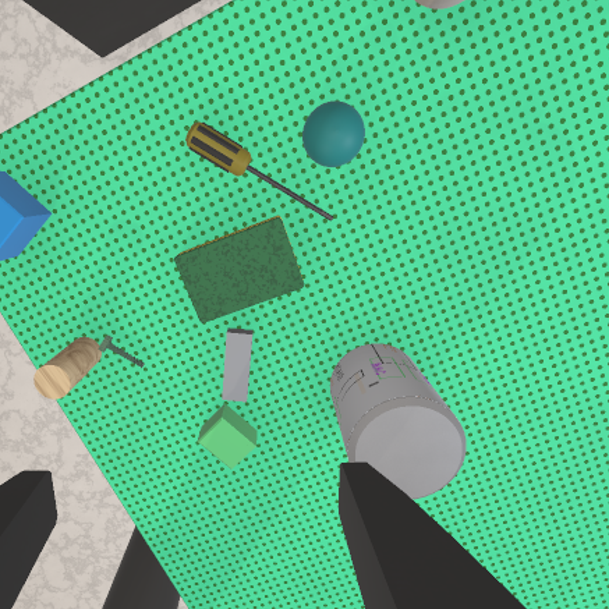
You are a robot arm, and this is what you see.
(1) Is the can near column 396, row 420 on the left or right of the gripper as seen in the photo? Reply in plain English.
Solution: Compared with the jaws, the can near column 396, row 420 is off to the right.
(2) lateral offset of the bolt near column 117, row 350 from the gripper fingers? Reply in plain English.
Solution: The side-to-side move that centers the gripper on the bolt near column 117, row 350 is 0.10m left.
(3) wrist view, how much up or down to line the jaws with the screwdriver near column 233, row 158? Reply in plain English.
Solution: In the gripper frame, the vertical correction needed to align with the screwdriver near column 233, row 158 is 0.07m up.
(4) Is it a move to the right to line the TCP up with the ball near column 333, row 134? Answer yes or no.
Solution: Yes
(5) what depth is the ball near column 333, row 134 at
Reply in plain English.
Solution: The ball near column 333, row 134 appears at a camera distance of 0.31m.
